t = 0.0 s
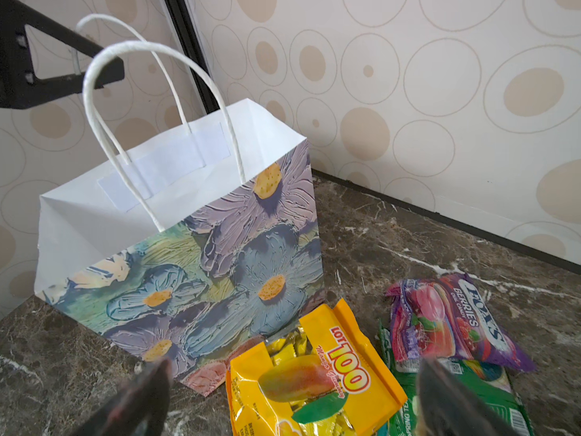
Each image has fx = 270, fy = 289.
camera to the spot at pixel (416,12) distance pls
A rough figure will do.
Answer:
About 36 centimetres
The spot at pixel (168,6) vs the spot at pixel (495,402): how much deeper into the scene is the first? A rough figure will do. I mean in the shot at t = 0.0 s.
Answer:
About 30 centimetres
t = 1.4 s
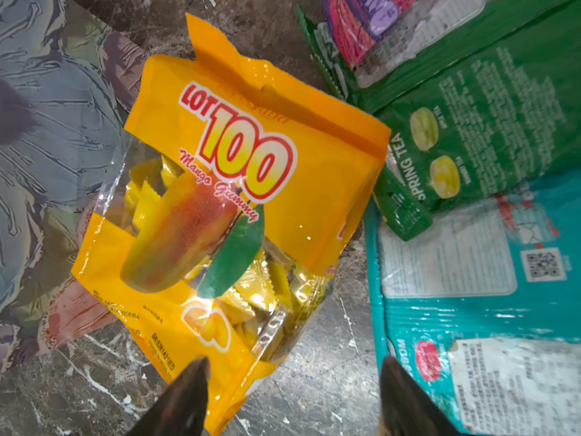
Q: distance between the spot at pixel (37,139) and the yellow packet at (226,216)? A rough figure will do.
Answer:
About 14 centimetres
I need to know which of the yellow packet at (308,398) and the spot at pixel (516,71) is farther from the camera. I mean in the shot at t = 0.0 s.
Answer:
The spot at pixel (516,71)
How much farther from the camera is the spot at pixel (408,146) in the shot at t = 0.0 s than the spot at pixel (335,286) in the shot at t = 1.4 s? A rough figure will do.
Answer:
31 centimetres
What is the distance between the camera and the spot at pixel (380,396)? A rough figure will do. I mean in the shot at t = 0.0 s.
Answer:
About 28 centimetres
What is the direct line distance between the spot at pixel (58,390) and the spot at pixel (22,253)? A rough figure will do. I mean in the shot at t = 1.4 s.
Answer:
About 23 centimetres
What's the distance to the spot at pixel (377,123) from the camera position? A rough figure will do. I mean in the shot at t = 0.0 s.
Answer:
About 49 centimetres
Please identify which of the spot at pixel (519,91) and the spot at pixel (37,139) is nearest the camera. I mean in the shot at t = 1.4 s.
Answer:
The spot at pixel (519,91)
